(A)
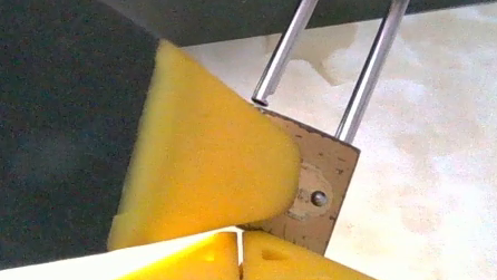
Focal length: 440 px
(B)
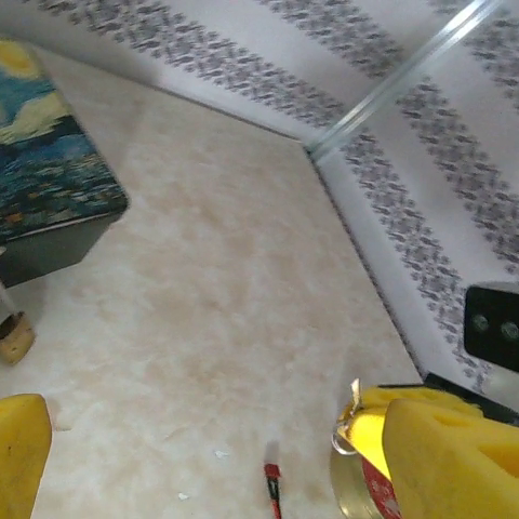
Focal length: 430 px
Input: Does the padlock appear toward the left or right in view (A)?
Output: right
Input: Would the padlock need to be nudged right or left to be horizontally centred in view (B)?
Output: right
